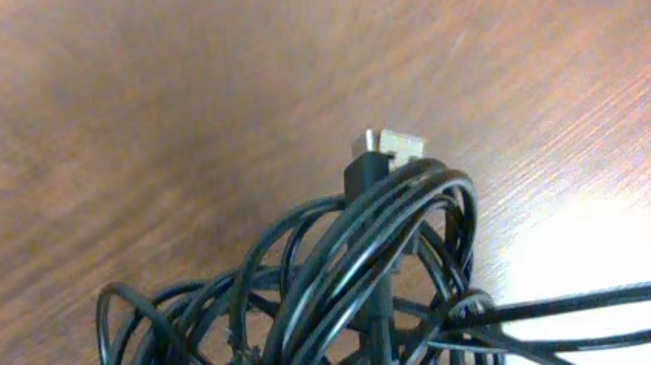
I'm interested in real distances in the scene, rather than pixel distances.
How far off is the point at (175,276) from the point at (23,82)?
Looks like 9.0 centimeters.
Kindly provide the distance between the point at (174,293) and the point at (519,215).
Straight line: 14.7 centimeters.
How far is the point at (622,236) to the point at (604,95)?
6.7 centimeters or so.
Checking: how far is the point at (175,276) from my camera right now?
17.5 centimeters, roughly.
